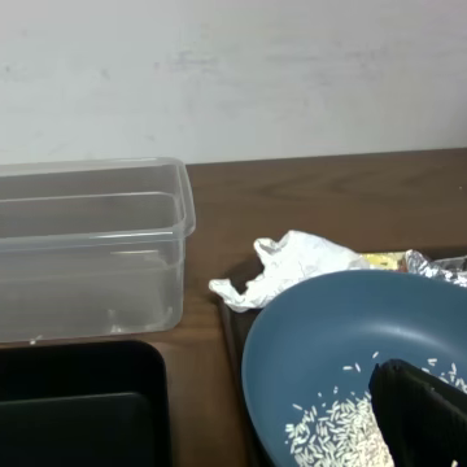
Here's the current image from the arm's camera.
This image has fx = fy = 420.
**Question:** Depth to the dark-blue bowl seen at (356, 313), please.
a. 12 in b. 20 in
**Answer:** a. 12 in

